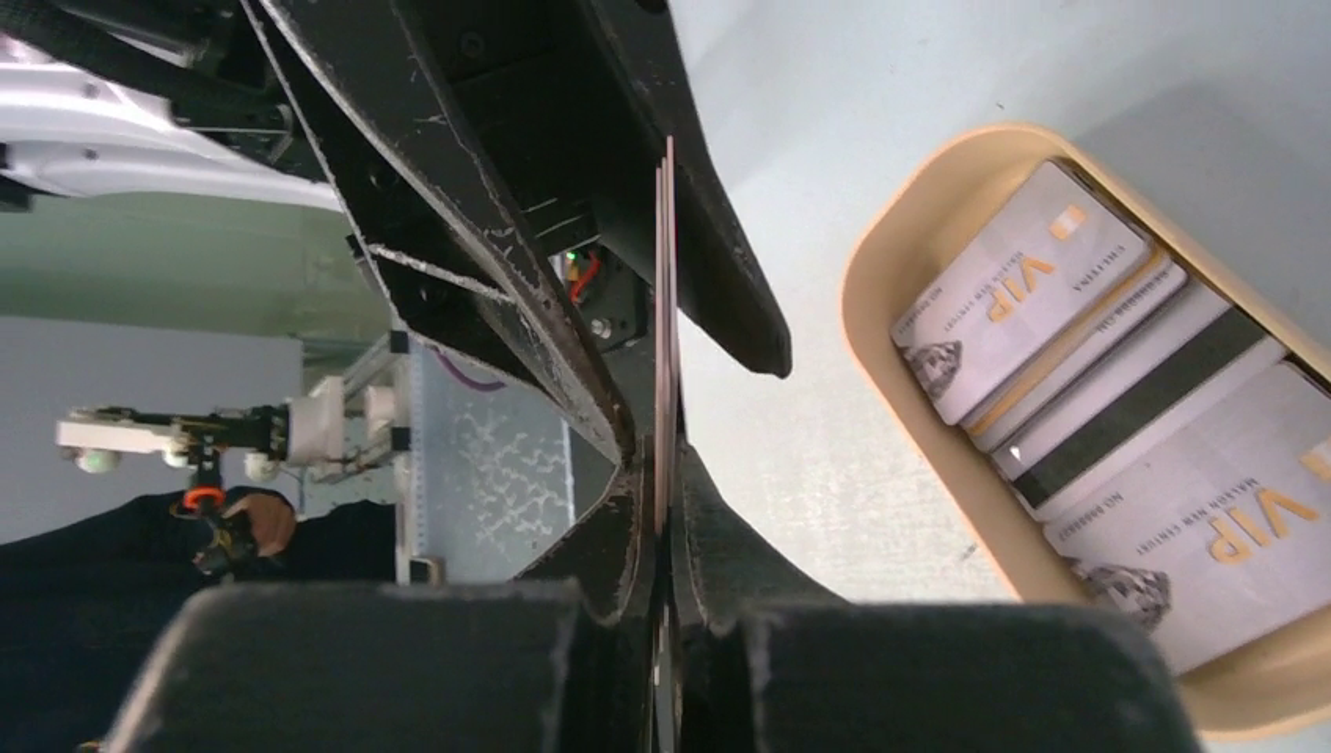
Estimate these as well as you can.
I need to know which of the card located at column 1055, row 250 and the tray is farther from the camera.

the card

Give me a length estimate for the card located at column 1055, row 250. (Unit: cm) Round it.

8 cm

